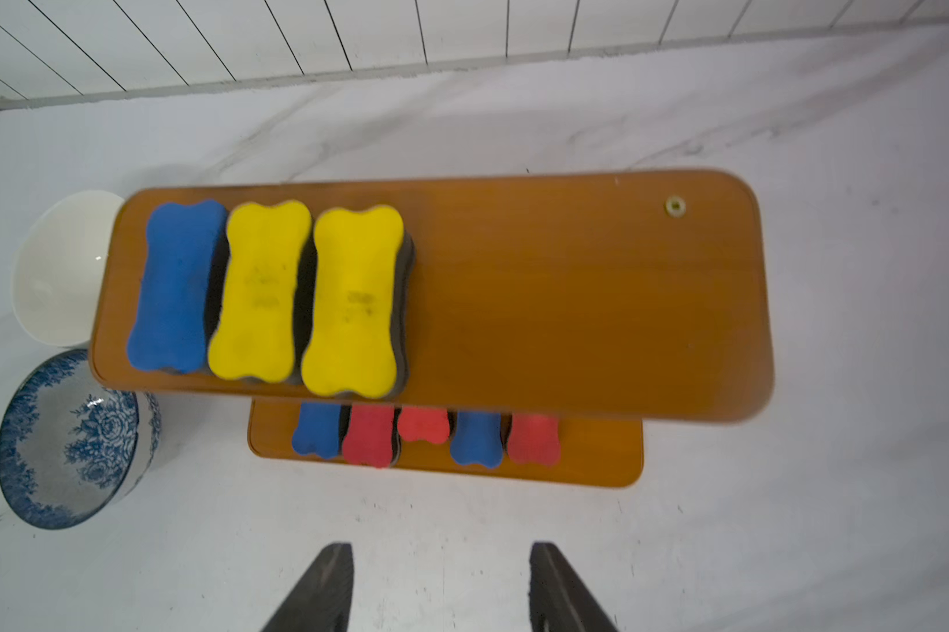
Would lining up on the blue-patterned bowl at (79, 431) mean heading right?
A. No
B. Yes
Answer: A.
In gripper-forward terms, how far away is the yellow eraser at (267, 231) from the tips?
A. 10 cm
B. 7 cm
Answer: A.
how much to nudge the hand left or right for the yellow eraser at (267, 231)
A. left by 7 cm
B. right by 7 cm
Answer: A.
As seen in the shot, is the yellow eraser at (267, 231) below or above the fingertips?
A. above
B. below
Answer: A.
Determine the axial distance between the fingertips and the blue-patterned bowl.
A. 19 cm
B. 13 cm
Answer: A.
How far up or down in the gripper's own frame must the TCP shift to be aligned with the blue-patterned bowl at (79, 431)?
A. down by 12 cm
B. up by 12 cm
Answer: A.
